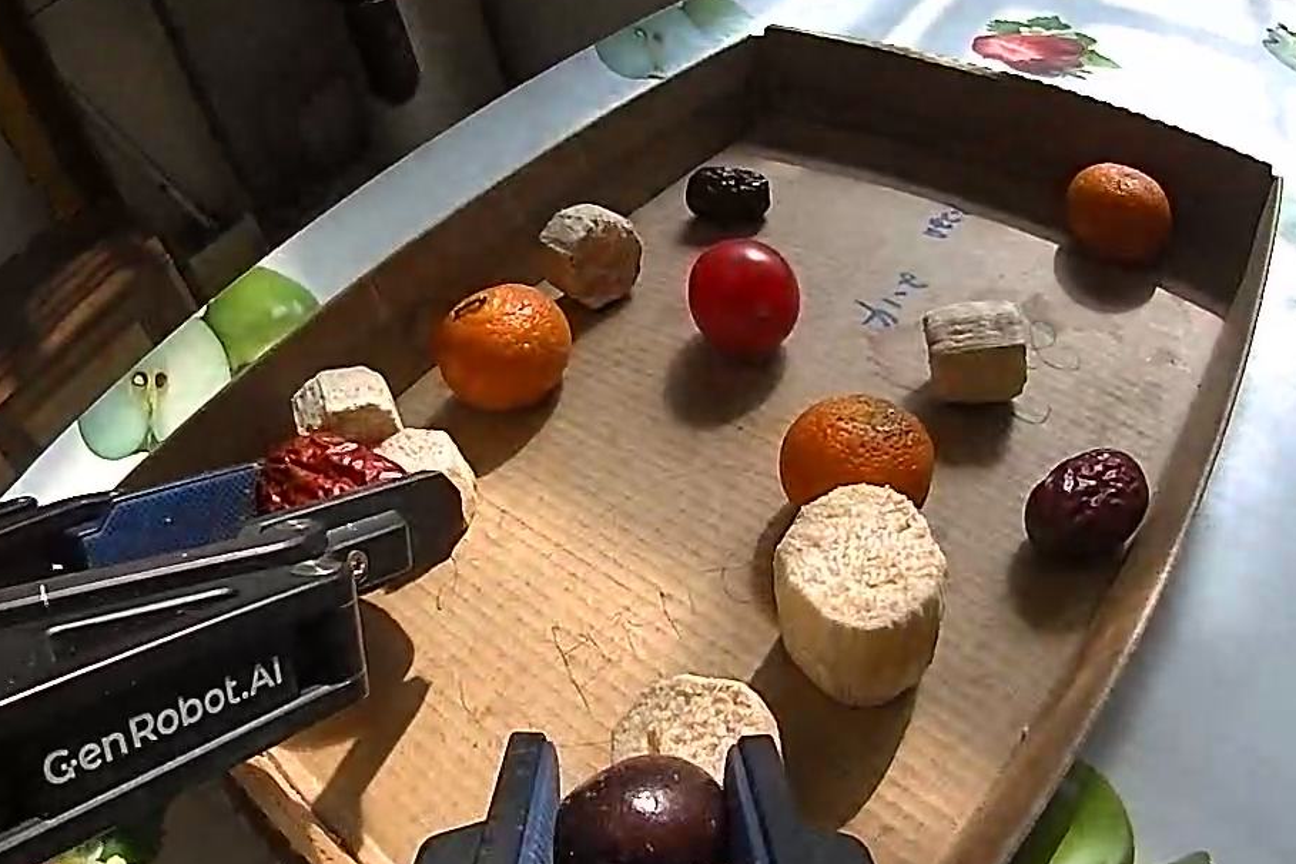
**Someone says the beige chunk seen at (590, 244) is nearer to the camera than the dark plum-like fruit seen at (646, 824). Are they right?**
no

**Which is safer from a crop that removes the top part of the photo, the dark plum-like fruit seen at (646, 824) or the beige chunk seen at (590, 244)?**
the dark plum-like fruit

